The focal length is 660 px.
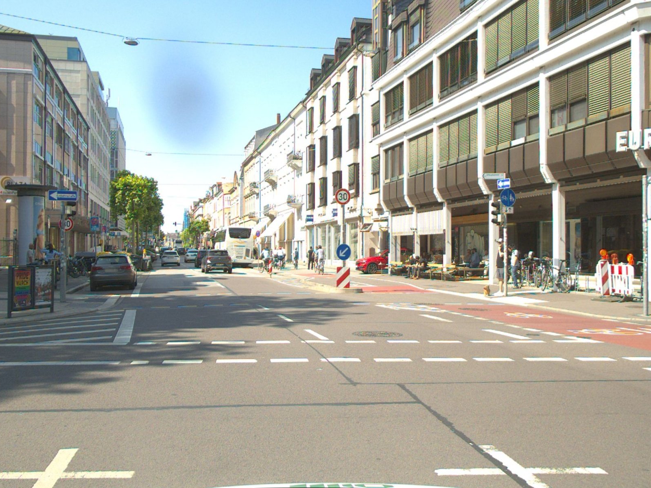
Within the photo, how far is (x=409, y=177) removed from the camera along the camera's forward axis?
3648cm

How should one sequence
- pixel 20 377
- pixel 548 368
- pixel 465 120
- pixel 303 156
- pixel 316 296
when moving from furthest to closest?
1. pixel 303 156
2. pixel 465 120
3. pixel 316 296
4. pixel 548 368
5. pixel 20 377

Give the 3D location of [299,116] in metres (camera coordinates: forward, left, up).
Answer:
(65.46, 2.62, 12.19)

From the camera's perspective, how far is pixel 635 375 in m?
7.79

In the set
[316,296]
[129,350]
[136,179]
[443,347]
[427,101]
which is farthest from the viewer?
[136,179]

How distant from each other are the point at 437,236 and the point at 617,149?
2143 cm

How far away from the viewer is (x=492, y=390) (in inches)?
272

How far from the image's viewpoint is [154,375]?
7.58 m

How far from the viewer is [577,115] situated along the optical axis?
72.7ft

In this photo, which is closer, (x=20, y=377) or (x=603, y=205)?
(x=20, y=377)

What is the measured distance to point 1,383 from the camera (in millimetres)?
7099

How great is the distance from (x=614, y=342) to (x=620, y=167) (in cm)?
1128

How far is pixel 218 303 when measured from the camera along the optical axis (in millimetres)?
18592

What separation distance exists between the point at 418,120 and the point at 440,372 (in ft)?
90.1

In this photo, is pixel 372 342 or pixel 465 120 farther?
pixel 465 120

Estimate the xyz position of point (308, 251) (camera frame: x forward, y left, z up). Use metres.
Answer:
(55.06, 1.46, -0.64)

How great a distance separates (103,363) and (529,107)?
2049 centimetres

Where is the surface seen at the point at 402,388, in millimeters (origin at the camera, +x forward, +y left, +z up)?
(6976, -807, -1461)

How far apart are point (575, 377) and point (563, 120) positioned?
17.3 meters

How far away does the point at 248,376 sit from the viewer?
7.55 metres

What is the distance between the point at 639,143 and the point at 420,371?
13.9 metres

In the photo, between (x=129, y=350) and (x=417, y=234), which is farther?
(x=417, y=234)

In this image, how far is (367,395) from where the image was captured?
21.7 feet
